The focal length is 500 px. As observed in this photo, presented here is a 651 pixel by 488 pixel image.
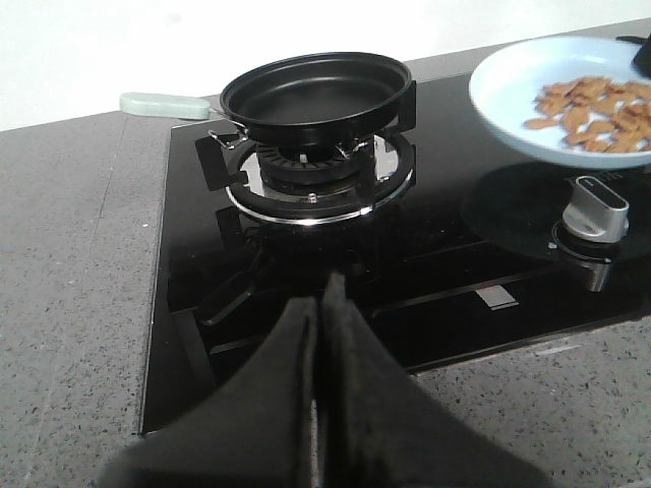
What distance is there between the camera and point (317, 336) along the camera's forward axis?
0.349 feet

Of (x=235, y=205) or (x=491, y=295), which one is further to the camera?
(x=235, y=205)

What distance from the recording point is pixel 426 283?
343 millimetres

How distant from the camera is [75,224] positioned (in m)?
0.458

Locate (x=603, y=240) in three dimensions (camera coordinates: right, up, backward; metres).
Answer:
(0.189, -0.013, -0.343)

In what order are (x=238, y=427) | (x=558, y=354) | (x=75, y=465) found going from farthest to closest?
(x=558, y=354) > (x=75, y=465) > (x=238, y=427)

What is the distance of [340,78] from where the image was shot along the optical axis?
492 millimetres

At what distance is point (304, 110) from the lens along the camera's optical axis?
475mm

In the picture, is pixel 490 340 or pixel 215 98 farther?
pixel 215 98

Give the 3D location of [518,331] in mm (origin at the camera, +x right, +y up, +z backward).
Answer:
(116, -67, -303)

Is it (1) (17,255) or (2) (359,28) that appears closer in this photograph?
(1) (17,255)

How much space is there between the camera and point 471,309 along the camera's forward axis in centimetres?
32.0

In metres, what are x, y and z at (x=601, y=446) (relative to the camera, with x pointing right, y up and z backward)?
(0.134, -0.110, -0.245)

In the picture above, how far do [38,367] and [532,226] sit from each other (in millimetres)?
357

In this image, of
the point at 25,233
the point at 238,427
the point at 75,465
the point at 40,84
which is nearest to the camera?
the point at 238,427

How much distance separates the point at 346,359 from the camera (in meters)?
0.089

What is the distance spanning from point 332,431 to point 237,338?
24.3 cm

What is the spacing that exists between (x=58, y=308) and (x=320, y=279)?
19.4 cm

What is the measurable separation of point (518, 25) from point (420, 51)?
0.491 feet

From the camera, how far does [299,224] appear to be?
40.7cm

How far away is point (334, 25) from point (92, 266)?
0.455 meters

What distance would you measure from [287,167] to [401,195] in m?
0.101

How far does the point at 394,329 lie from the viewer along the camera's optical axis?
0.313m
